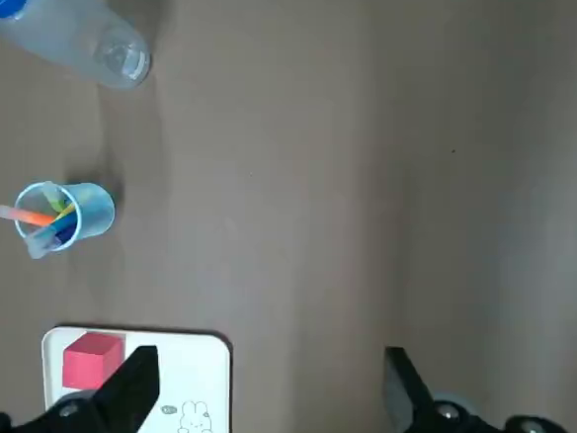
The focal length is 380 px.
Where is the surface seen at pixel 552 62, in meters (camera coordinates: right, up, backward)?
(0.374, 0.217, -0.539)

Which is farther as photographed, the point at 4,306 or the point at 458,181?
the point at 4,306

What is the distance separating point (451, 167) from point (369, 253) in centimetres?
17.5

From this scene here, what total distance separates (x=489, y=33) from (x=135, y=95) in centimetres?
51.5

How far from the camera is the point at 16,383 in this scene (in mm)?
632

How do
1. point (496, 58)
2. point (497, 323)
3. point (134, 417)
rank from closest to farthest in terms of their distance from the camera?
point (134, 417), point (496, 58), point (497, 323)

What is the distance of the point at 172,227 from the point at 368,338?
350 mm

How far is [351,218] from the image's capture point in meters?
0.576

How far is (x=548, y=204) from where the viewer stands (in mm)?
560

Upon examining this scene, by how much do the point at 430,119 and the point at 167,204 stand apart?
410 mm

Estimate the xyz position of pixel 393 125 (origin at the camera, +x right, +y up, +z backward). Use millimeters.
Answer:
(153, 133, -559)

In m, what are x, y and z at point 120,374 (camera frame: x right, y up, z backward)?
(-0.052, -0.048, -0.116)

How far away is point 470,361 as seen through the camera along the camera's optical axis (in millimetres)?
590

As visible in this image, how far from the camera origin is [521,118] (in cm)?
54.9

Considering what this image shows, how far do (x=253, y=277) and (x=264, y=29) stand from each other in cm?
36.4

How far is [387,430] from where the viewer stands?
60.9 cm

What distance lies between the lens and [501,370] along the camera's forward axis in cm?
58.9

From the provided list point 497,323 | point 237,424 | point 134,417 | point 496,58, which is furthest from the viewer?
point 237,424

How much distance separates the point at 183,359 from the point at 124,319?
113 mm

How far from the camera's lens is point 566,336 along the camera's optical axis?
0.579 m

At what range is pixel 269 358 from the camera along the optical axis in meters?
0.606

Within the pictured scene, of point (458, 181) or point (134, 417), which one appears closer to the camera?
point (134, 417)

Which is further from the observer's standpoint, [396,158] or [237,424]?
[237,424]
